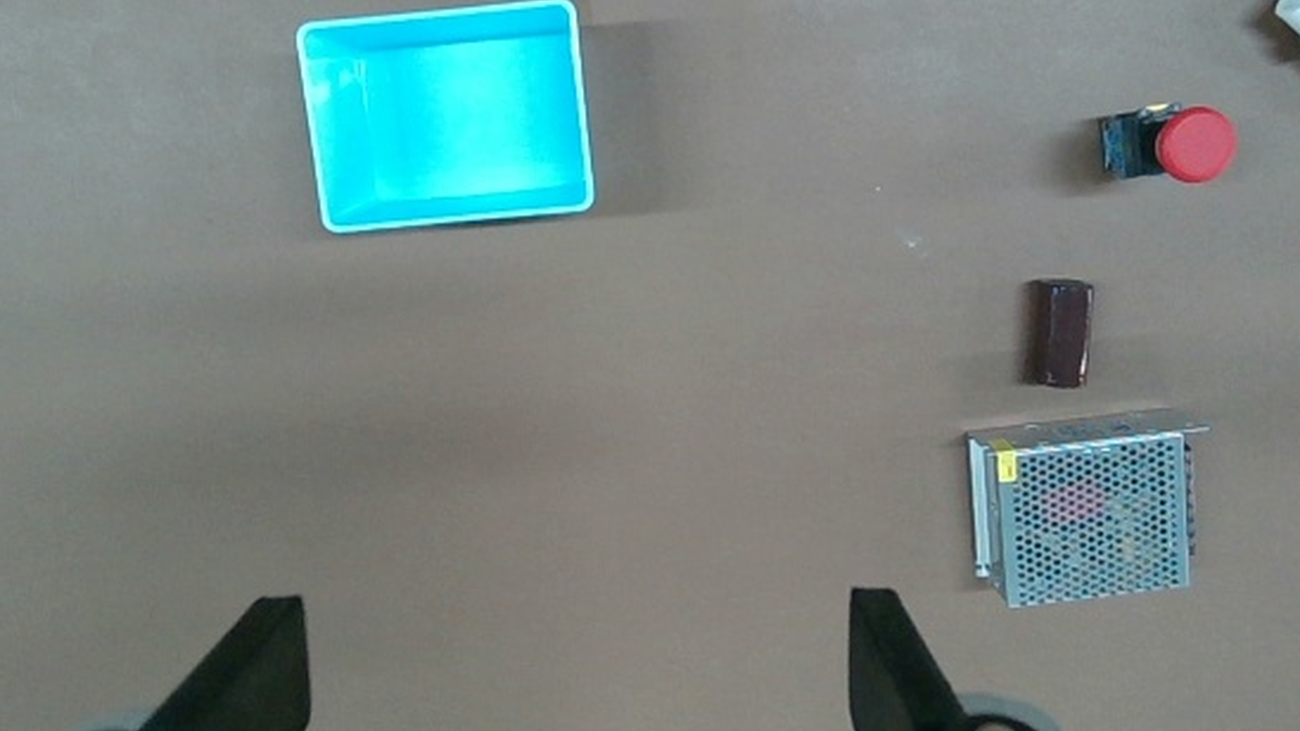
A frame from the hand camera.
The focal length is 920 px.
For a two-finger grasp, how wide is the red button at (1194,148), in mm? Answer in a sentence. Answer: For the red button at (1194,148), the width is 39 mm.
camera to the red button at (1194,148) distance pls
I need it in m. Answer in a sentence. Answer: The red button at (1194,148) sits 0.462 m from the camera.
